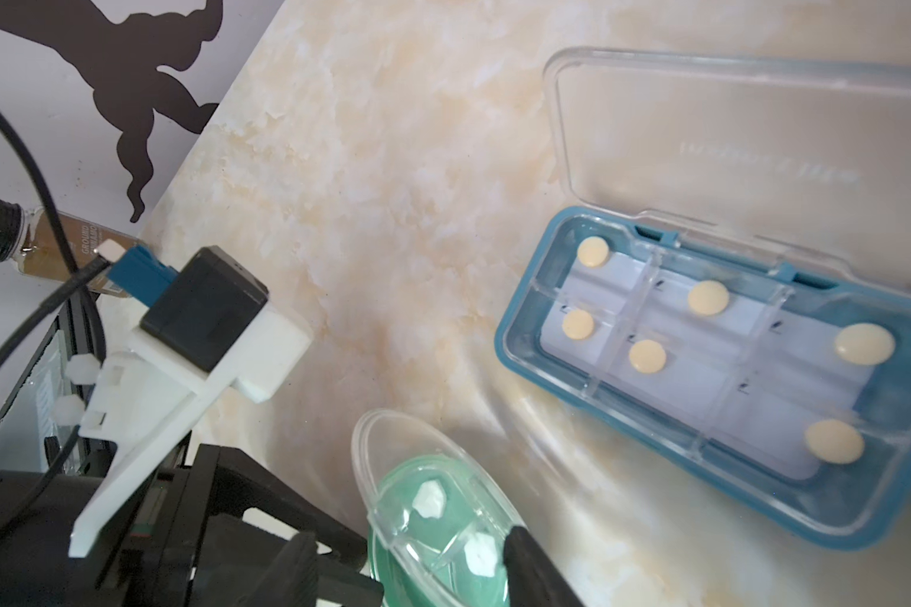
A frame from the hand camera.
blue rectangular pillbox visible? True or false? True.
